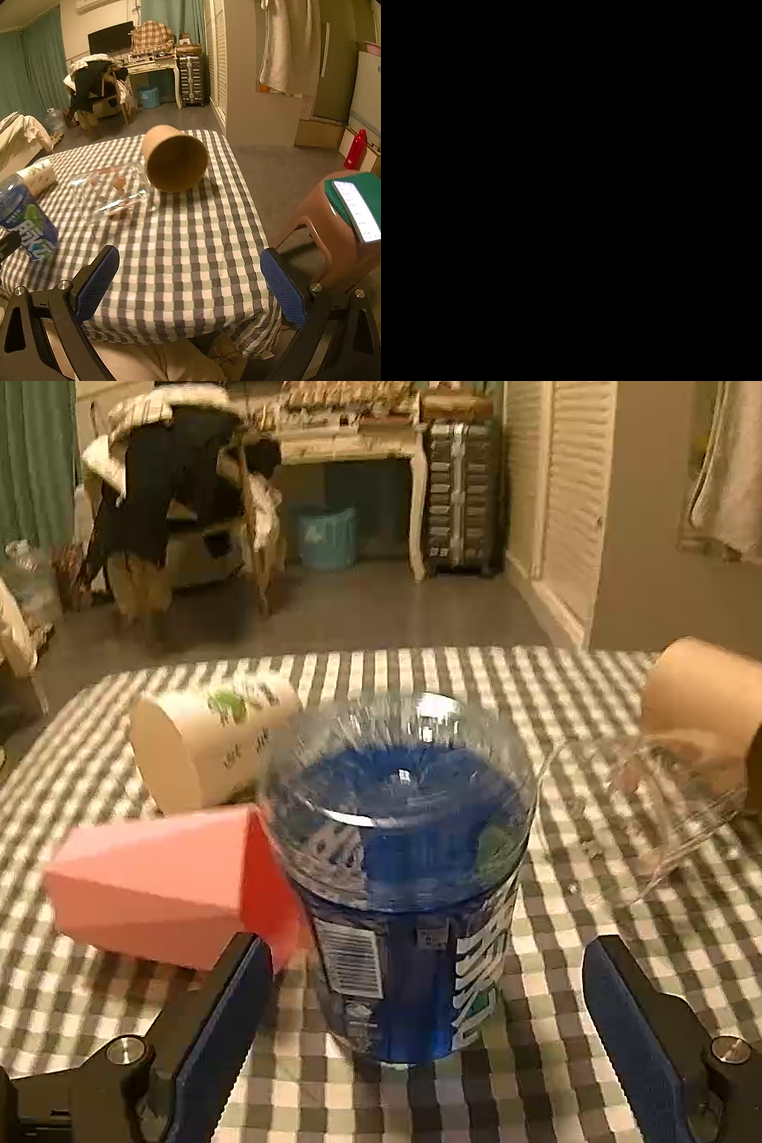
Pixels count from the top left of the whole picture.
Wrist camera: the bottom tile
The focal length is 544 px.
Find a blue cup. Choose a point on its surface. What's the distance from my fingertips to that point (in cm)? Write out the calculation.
Where the fingertips would meet: pixel (425, 942), depth ~ 13.1 cm
Blue cup: pixel (401, 878), depth ~ 11.8 cm
Ahead = object depth - fingertip depth = 11.8 - 13.1 = -1.3 cm
Right of the fingertips ~ -0.5 cm
Down from the fingertips ~ -1.8 cm
Total distance = sqrt(ahead**2 + right**2 + down**2) = sqrt((-1.3)**2 + (-0.5)**2 + (-1.8)**2) = 2.3 cm
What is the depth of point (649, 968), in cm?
20.4
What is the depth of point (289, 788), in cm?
12.3
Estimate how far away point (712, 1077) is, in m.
0.07
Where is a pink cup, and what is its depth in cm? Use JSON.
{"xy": [162, 885], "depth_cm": 16.8}
